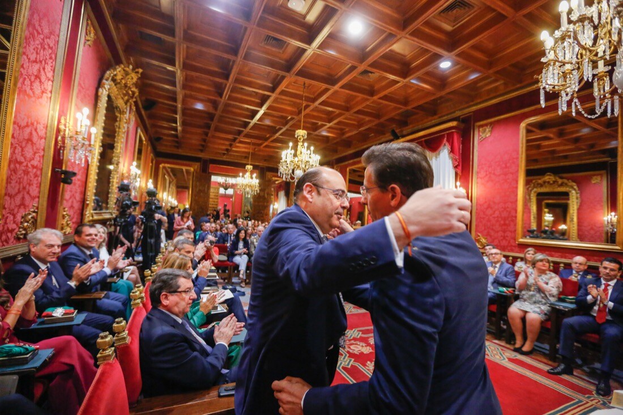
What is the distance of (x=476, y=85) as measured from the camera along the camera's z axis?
5.39 metres

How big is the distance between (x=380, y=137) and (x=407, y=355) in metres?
8.07

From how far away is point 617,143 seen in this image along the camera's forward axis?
3.82m

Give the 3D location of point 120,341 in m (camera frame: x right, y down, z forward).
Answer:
(-0.82, 0.58, 1.18)

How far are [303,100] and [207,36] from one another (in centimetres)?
253

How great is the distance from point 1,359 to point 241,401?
1.35 meters

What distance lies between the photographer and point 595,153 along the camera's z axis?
15.1 ft

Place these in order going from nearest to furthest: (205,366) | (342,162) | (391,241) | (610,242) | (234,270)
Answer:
1. (391,241)
2. (205,366)
3. (610,242)
4. (234,270)
5. (342,162)

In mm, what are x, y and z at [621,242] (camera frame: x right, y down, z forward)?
(4131, 468, 3645)

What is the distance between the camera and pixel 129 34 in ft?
14.9

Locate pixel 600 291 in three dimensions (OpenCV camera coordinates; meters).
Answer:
(3.25, 0.94, 3.08)

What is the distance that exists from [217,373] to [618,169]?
17.6 ft

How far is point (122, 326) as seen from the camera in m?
1.20

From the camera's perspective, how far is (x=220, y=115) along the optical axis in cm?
756

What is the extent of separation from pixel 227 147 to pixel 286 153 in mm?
5157

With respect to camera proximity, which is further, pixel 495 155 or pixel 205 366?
pixel 495 155

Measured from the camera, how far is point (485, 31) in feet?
12.3

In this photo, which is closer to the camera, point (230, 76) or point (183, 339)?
point (183, 339)

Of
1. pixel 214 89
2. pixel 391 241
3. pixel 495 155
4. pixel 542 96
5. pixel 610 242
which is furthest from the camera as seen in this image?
pixel 214 89

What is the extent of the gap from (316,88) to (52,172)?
4.76m

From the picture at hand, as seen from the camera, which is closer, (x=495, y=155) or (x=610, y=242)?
(x=610, y=242)

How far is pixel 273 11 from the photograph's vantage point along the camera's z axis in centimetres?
381

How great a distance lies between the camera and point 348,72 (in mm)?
5082
